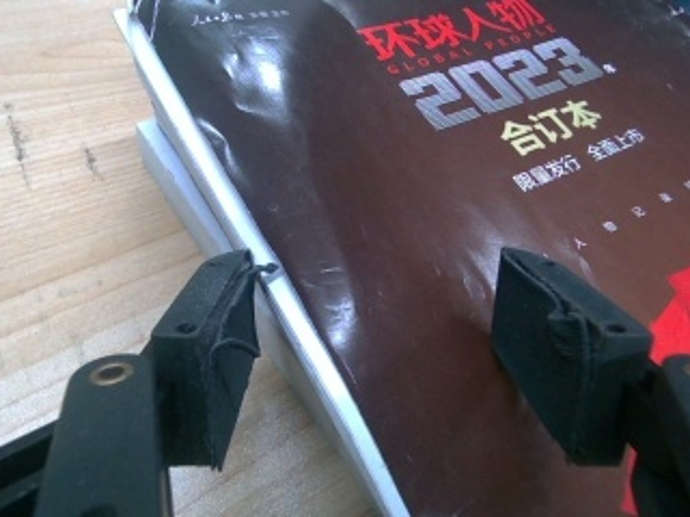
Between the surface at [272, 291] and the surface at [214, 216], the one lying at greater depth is the surface at [214, 216].
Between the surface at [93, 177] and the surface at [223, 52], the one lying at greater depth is the surface at [93, 177].
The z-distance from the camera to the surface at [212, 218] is 0.13 m.
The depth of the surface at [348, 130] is 0.14 m.
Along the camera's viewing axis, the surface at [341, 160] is 0.13 m out.
